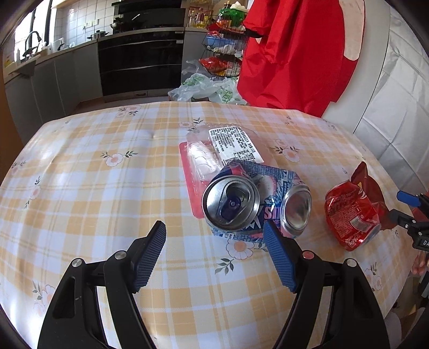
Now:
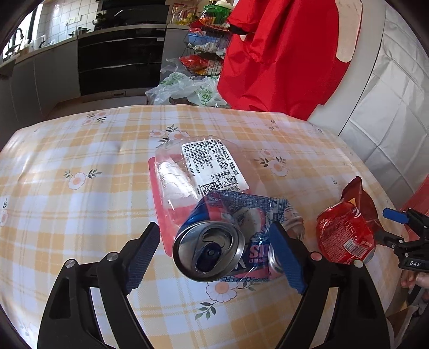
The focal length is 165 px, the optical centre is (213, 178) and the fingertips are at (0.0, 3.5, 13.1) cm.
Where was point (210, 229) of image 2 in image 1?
[232, 183]
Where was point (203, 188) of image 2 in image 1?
[226, 161]
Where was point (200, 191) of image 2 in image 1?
[224, 163]
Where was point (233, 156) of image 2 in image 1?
[251, 139]
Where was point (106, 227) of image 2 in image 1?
[142, 194]
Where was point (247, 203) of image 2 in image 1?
[262, 171]
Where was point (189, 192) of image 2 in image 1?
[216, 164]
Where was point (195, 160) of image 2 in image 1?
[220, 141]
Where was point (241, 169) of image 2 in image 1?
[258, 149]
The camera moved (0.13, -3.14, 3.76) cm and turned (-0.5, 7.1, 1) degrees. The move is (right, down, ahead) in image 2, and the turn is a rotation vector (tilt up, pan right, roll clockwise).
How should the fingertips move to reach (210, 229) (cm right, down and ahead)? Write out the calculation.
Match in image 1: (232, 183)
Lens distortion: small
Without the rotation = (232, 183) rotated by (0.5, -7.1, -1) degrees = (212, 181)
Parallax in y = 181 − 229 = -48 px
Pixels from centre = 181 − 178 = 3 px
Depth = (focal length × move down − pixels from centre × move ahead) ÷ parallax = (165 × (-3.14) − 3 × 3.76) ÷ (-48) = (-518.1 − 11.28) ÷ (-48) = -529.38 ÷ (-48) = 11.0 cm
Right of the camera = (x − centre x) × depth ÷ focal length = (210 − 213) × 11.0 ÷ 165 = -0.2 cm
Down from the camera = (y − centre y) × depth ÷ focal length = (229 − 178) × 11.0 ÷ 165 = 3.4 cm
From the fingertips = (right, down, depth) − fingertips = (-0.2, 3.4, 11.0) − (0.0, 3.5, 13.1) = (-0.2, -0.1, -2.1) cm
Is that point where the fingertips would close? yes
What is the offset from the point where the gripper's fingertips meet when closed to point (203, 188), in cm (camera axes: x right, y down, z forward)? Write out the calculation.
Match in image 1: (226, 161)
Lens distortion: small
Without the rotation = (226, 161) rotated by (0.5, -7.1, -1) degrees = (205, 160)
Parallax in y = 160 − 188 = -28 px
Pixels from centre = 160 − 178 = -18 px
Depth = (focal length × move down − pixels from centre × move ahead) ÷ parallax = (165 × (-3.14) − (-18) × 3.76) ÷ (-28) = (-518.1 − (-67.68)) ÷ (-28) = -450.42 ÷ (-28) = 16.1 cm
Right of the camera = (x − centre x) × depth ÷ focal length = (203 − 213) × 16.1 ÷ 165 = -1.0 cm
Down from the camera = (y − centre y) × depth ÷ focal length = (188 − 178) × 16.1 ÷ 165 = 1.0 cm
From the fingertips = (right, down, depth) − fingertips = (-1.0, 1.0, 16.1) − (0.0, 3.5, 13.1) = (-1.0, -2.5, 3.0) cm
Is that point where the fingertips would close? no
